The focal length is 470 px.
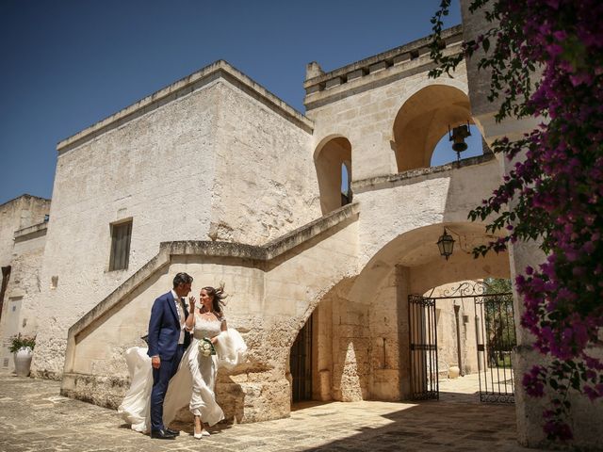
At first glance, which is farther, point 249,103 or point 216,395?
point 249,103

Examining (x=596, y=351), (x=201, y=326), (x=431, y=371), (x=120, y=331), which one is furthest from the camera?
(x=431, y=371)

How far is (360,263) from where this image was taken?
896cm

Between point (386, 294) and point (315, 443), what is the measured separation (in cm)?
582

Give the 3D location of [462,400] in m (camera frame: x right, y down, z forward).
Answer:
(3.41, 3.71, 9.98)

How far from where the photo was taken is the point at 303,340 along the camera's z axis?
32.5 ft

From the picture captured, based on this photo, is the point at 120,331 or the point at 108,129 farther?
the point at 108,129

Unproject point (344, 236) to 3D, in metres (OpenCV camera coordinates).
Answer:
(0.79, 0.20, 8.68)

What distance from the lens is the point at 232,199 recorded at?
28.5 feet

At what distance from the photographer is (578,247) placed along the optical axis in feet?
7.22

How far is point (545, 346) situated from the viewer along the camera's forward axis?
7.52ft

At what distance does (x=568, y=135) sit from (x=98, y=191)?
10.5 m

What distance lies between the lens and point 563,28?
209 centimetres

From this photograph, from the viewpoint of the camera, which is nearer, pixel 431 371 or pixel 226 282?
pixel 226 282

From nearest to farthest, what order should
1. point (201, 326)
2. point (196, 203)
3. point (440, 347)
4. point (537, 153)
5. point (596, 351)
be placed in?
point (537, 153) < point (596, 351) < point (201, 326) < point (196, 203) < point (440, 347)

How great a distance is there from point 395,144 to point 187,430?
6.96m

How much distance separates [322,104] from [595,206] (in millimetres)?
9423

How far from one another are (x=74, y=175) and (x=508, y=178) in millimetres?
11230

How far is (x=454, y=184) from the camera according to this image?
8.29 m

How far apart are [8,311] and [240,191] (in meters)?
9.78

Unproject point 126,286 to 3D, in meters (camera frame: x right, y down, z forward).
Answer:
(-2.47, 0.86, 6.66)

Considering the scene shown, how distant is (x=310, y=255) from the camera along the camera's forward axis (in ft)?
25.1

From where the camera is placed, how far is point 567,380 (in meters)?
4.64
